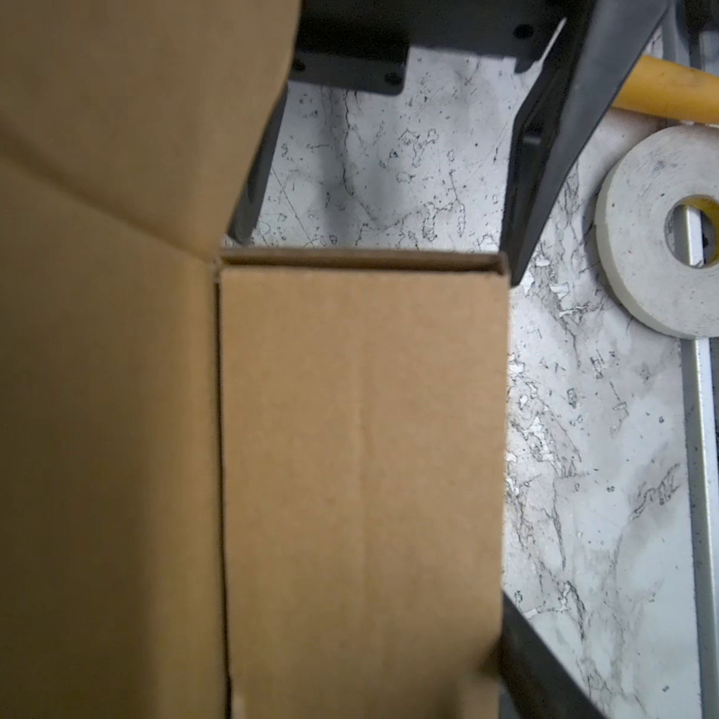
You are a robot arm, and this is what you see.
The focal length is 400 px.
On the wrist camera, does the arm need to shift up or down to be pointed dead at the box @ [362, 436]? Format: JSON
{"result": "up"}
what correction lines the end effector up with the white tape roll @ [694, 234]? horizontal and vertical
Give it in m. Roughly is fine. Format: JSON Positive means right and down.
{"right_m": 0.21, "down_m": -0.05}
Quick check: fingertips to the white tape roll @ [694, 234], along the approach axis, how far? Give it in m. Roughly is fine. Format: JSON
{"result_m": 0.19}
